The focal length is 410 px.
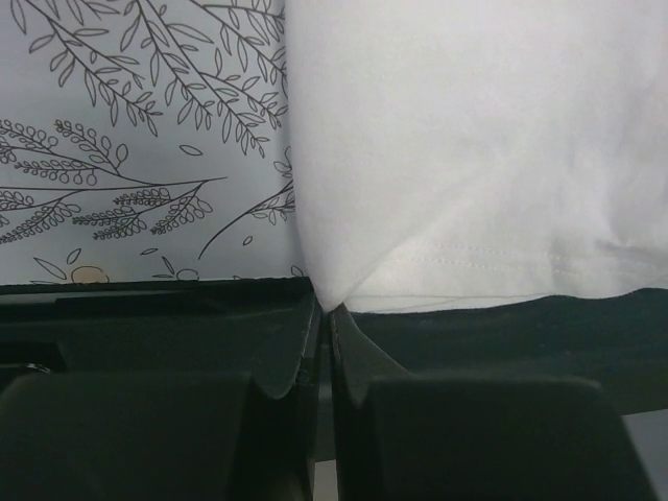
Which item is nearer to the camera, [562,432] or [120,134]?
[562,432]

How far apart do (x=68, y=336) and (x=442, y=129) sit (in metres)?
0.14

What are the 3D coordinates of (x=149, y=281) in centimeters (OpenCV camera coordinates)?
(-5.7, 0.9, 13.3)

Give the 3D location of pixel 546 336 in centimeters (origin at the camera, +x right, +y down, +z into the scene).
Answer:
(11.0, 4.1, 20.3)

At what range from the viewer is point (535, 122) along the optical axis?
0.12 m

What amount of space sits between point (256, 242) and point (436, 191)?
0.06 meters

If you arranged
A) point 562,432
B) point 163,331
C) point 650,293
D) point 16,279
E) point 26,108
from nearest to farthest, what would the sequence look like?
point 562,432
point 26,108
point 16,279
point 163,331
point 650,293

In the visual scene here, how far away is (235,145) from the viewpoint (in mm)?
111

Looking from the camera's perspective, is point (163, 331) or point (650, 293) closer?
point (163, 331)

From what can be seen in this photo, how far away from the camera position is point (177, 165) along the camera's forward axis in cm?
11.1

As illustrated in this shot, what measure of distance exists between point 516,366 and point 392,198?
14.5 centimetres

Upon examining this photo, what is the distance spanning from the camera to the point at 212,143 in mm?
109

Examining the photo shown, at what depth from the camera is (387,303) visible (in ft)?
0.46

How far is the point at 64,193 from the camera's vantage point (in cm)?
10.9

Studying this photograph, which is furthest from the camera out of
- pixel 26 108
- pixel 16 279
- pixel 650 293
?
pixel 650 293

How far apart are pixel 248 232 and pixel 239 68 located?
0.05 metres

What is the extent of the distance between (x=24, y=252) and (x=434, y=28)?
0.417 ft

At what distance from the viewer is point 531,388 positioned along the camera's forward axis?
0.107 feet

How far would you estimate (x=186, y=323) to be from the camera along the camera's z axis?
14.8 cm

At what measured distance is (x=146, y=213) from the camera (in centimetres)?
11.8

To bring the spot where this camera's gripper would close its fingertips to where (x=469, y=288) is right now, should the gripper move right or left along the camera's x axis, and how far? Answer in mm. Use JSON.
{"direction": "right", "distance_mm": 51}

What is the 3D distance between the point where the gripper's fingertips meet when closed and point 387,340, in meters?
0.04

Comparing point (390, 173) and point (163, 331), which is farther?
point (163, 331)

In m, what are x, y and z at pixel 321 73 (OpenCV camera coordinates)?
(-0.001, -0.044, 0.098)

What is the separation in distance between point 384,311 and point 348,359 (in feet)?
0.21

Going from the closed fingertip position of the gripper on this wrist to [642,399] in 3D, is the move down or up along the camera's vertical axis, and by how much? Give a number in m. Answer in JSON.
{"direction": "down", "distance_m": 0.080}

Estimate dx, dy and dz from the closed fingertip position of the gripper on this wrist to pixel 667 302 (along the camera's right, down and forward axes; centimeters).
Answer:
(17.8, 0.7, 5.9)
